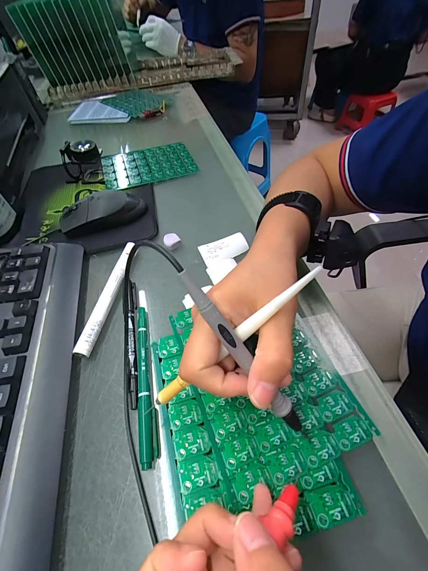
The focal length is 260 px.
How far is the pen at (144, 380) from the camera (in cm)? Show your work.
Edges: (139, 291), (147, 470)
True span across the view ≈ 16.4 cm
Span in pixels = sqrt((147 - 139)^2 + (470 - 291)^2) = 179 px
Depth = focal length * true span / span in pixels = 260 * 16.4 / 179 = 23.8 cm
